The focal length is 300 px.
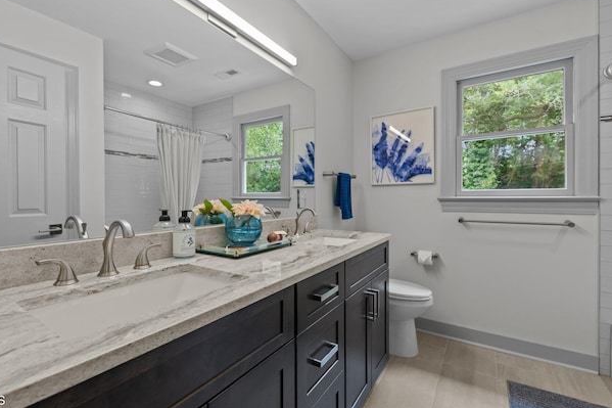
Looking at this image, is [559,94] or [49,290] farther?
[559,94]

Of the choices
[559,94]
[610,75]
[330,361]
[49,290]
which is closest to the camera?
[49,290]

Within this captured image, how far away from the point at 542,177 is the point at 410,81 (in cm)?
124

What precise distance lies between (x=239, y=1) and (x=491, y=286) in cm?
254

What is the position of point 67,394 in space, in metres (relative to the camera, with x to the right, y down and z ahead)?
(-0.36, 0.29, 0.44)

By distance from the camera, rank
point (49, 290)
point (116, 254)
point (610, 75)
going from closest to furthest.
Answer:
point (49, 290) → point (116, 254) → point (610, 75)

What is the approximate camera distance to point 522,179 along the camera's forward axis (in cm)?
225

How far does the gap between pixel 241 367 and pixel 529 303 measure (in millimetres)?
2271

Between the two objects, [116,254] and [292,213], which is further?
[292,213]

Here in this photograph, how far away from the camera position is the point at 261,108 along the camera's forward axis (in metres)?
1.68

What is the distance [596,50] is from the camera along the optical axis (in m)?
1.94

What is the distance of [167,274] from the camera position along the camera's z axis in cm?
103

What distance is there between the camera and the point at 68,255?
0.91m

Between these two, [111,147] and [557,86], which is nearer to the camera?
[111,147]

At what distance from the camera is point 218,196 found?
1449 mm

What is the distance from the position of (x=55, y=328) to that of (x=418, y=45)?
9.52 feet

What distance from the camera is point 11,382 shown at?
0.39 m

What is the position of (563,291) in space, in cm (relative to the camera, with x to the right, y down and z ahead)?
(174, 60, 207)

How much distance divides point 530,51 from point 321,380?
2523mm

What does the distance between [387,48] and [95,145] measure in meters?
2.46

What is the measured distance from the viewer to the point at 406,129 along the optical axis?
2568 mm

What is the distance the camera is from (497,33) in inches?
88.4

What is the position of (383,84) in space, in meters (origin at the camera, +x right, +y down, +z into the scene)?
(0.69, -1.08, 2.69)
